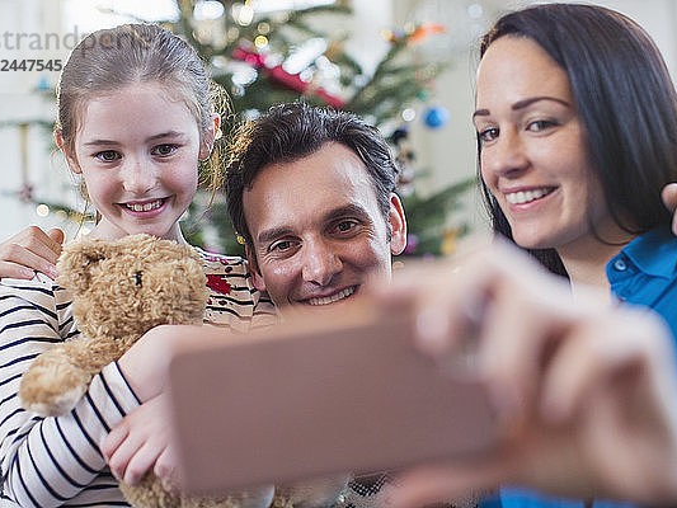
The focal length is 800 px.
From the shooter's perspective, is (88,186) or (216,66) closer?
(88,186)

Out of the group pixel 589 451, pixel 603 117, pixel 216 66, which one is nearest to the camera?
pixel 589 451

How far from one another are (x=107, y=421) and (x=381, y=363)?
449 millimetres

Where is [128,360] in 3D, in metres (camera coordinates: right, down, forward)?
(-0.22, 0.11, 0.84)

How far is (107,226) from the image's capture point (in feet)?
3.91

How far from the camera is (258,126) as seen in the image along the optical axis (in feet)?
4.16

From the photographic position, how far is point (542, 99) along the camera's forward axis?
83 cm

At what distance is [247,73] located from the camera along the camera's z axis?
2363mm

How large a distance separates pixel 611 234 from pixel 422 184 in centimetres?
331

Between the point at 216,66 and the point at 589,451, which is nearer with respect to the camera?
the point at 589,451

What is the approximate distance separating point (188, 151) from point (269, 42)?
1419 mm

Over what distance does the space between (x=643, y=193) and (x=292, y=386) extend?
524 millimetres

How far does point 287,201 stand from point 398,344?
0.67 m

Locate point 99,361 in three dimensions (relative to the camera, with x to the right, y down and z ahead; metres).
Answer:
(-0.26, 0.12, 0.87)

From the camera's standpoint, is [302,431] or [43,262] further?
[43,262]

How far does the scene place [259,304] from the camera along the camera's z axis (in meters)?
1.18

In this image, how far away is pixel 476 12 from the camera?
3.74 m

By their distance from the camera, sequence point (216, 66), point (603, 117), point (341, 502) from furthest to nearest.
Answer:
point (216, 66)
point (341, 502)
point (603, 117)

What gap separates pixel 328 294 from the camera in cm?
114

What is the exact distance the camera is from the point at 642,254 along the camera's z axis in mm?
837

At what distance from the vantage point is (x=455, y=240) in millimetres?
2911

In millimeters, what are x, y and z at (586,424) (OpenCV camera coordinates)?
(138, 95, 447)

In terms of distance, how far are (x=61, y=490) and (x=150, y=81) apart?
0.55 metres
